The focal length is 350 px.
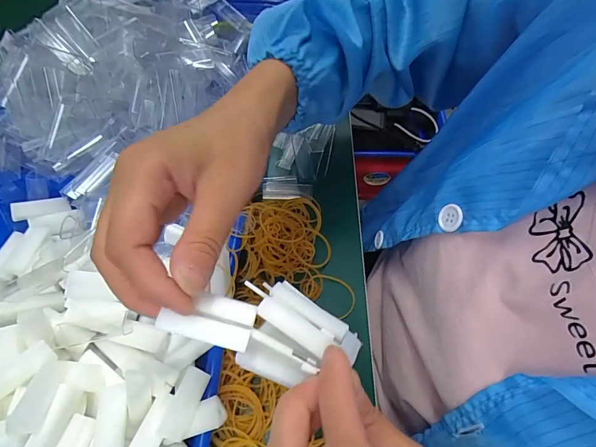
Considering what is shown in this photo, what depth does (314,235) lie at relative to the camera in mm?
363

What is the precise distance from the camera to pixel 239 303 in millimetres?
177

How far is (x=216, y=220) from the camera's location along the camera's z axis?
0.165 meters

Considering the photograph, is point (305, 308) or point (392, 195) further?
point (392, 195)

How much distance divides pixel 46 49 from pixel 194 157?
269 millimetres

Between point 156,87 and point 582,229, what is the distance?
14.20 inches

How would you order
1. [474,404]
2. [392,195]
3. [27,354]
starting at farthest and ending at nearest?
1. [392,195]
2. [27,354]
3. [474,404]

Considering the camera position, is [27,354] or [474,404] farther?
[27,354]

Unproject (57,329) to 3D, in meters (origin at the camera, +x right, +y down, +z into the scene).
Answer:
(-0.188, 0.083, 0.270)

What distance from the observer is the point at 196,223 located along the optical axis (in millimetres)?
165

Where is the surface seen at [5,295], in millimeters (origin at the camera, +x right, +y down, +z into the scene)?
(-251, 62, 296)

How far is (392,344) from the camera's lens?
0.337 meters

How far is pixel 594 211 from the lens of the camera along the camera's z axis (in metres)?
0.181

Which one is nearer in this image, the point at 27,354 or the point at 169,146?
the point at 169,146

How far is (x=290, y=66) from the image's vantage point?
0.216 m

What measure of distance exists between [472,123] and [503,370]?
18.7cm

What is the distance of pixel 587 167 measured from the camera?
0.173m

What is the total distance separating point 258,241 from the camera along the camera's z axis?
12.76 inches

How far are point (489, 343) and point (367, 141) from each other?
1.872 feet

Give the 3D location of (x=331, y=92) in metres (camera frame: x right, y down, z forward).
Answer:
(0.024, -0.096, 0.256)

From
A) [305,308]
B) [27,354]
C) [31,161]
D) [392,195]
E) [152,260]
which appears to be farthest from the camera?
[392,195]

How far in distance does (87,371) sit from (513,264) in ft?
0.986

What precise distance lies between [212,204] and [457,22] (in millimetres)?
229
